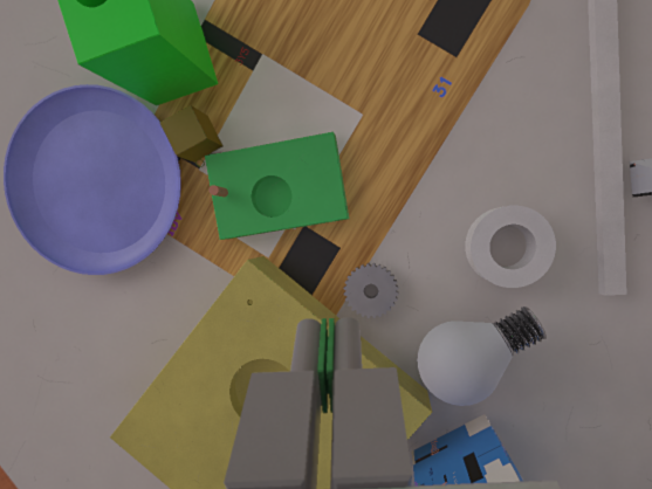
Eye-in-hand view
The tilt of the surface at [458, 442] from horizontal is 90°.
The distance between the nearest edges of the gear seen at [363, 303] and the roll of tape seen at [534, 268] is 5.6 centimeters.
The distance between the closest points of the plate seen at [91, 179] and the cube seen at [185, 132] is 0.5 centimeters.
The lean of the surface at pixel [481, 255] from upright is 90°.
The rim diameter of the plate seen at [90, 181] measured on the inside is 14.4 centimeters.
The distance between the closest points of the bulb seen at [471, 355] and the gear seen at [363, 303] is 3.1 centimeters.
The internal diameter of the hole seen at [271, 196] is 3.1 centimeters.
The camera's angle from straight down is 10°.
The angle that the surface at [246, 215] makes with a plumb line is 90°.
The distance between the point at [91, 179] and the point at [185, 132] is 10.1 centimeters.
